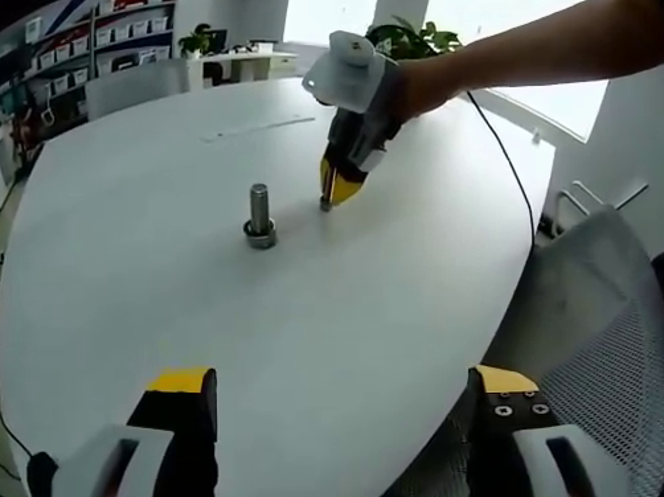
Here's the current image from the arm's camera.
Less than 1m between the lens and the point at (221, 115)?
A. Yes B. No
A
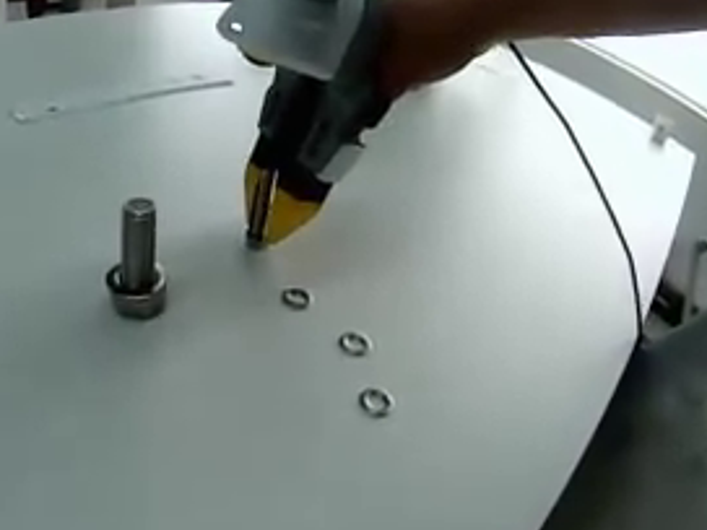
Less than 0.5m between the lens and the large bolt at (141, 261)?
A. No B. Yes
B
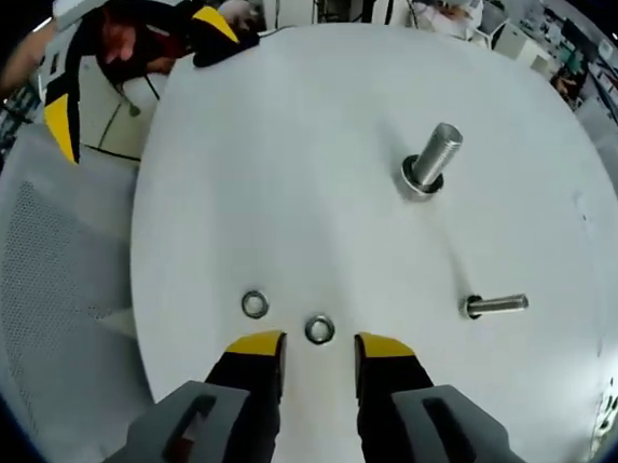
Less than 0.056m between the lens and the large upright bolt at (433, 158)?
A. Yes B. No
B
